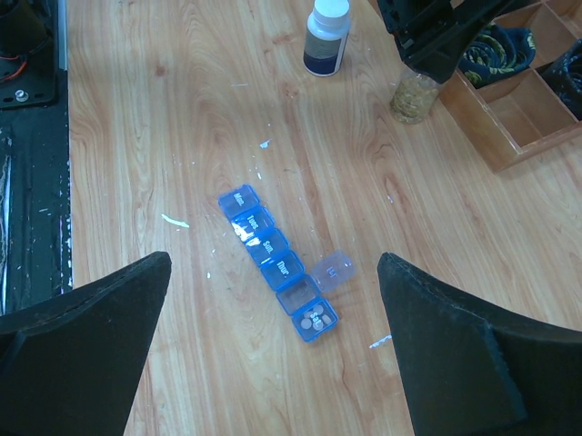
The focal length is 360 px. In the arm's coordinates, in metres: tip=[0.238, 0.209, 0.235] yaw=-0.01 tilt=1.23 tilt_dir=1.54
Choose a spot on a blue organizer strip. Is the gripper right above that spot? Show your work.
Blue organizer strip: at (282, 267)
Going straight down, the gripper lands at: (267, 313)
Error right in the picture ≈ 0.014 m
Error up in the picture ≈ 0.042 m
Picture right, in the arm's axes = (cos(yaw), sin(yaw)) = (cos(-0.01), sin(-0.01)) = (1.000, -0.010)
Picture up, in the arm's axes = (-sin(yaw), cos(yaw)) = (0.010, 1.000)
Move = error right × picture right + error up × picture up = 0.014 × (1.000, -0.010) + 0.042 × (0.010, 1.000) = (0.014, 0.042) m
Goal = tip + move = (0.238, 0.209) + (0.014, 0.042) = (0.252, 0.251) m
Length of the move = √(0.014² + 0.042²) = 0.044 m
Lined up (within 0.02 m)? 0.044 ≥ 0.02, so no
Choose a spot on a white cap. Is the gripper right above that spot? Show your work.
White cap: at (330, 13)
Going straight down, the gripper lands at: (267, 313)
Error right in the picture ≈ 0.060 m
Error up in the picture ≈ 0.310 m
Picture right, in the arm's axes = (cos(yaw), sin(yaw)) = (cos(-0.01), sin(-0.01)) = (1.000, -0.010)
Picture up, in the arm's axes = (-sin(yaw), cos(yaw)) = (0.010, 1.000)
Move = error right × picture right + error up × picture up = 0.060 × (1.000, -0.010) + 0.310 × (0.010, 1.000) = (0.063, 0.309) m
Goal = tip + move = (0.238, 0.209) + (0.063, 0.309) = (0.301, 0.518) m
Length of the move = √(0.063² + 0.309²) = 0.315 m
Lined up (within 0.02 m)? 0.315 ≥ 0.02, so no
